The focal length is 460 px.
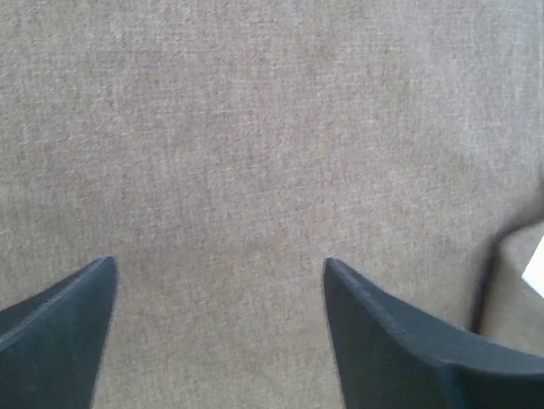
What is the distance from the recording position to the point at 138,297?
24.7cm

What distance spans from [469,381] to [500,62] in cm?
36.1

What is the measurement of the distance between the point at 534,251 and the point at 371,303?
13.95 inches

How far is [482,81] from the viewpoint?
1.167ft

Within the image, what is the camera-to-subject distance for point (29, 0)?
0.694ft

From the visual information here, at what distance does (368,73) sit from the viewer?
0.306 meters

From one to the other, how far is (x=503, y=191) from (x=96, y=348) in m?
0.345

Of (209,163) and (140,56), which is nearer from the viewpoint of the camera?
(140,56)

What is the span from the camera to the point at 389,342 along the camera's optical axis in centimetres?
9.0

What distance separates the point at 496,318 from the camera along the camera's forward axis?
364mm

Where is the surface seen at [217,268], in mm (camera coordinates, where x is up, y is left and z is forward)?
(-37, 32, 267)

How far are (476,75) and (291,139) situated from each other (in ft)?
0.547

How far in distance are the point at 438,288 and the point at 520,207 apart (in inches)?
4.11

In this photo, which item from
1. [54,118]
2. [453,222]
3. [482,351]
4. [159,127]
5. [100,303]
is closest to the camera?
[482,351]

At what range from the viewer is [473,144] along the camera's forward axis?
1.166 feet

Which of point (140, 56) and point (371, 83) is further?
point (371, 83)

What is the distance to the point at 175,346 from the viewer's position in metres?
0.257

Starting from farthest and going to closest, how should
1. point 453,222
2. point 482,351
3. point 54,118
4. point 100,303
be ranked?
point 453,222 > point 54,118 > point 100,303 > point 482,351

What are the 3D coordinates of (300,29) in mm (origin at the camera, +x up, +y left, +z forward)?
(106, -17, 281)

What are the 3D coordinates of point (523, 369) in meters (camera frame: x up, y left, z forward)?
(-0.024, -0.036, 0.068)

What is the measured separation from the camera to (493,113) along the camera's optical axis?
1.193 ft

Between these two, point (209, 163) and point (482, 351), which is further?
point (209, 163)
